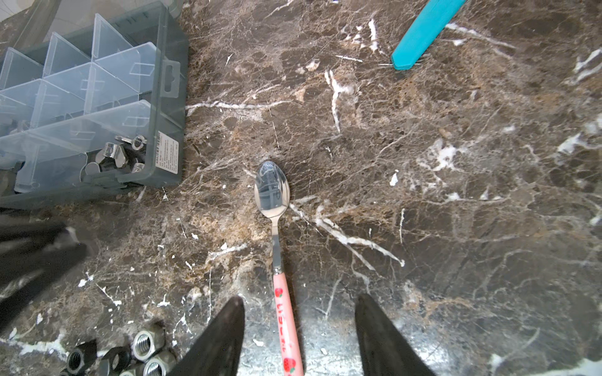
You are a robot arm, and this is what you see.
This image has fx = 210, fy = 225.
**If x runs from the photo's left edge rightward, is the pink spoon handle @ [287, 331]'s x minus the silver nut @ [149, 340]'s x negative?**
no

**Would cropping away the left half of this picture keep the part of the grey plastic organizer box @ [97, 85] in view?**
no

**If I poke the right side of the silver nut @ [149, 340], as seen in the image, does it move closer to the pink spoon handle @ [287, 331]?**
no

